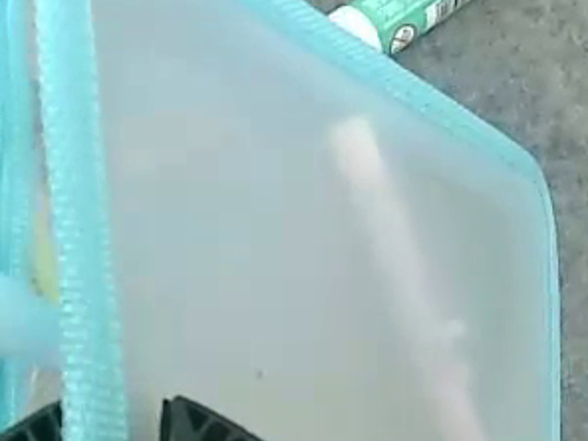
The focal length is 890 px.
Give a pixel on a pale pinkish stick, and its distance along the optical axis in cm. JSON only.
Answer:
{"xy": [410, 304], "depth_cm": 23.8}

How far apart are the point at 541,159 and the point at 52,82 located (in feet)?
0.637

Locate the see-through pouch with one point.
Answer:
(328, 296)

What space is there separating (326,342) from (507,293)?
0.074 metres

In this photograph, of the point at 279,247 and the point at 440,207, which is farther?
the point at 440,207

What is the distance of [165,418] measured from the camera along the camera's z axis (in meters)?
0.127

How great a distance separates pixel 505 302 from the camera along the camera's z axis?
264 mm

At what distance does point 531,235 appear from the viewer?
0.900ft

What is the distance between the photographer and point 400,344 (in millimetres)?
234

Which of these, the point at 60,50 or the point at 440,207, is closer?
the point at 60,50

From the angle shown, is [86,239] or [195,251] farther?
[195,251]

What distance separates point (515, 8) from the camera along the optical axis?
11.33 inches

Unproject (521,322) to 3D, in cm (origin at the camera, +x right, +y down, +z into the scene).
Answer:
(6.6, 3.0, 27.0)

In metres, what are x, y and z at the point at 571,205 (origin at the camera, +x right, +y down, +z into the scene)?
(0.086, -0.004, 0.292)

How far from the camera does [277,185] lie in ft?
0.670

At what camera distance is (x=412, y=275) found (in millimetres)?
239

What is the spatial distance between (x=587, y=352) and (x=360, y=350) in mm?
103

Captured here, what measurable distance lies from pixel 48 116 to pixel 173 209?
50mm

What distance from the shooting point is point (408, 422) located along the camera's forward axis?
23.4 centimetres
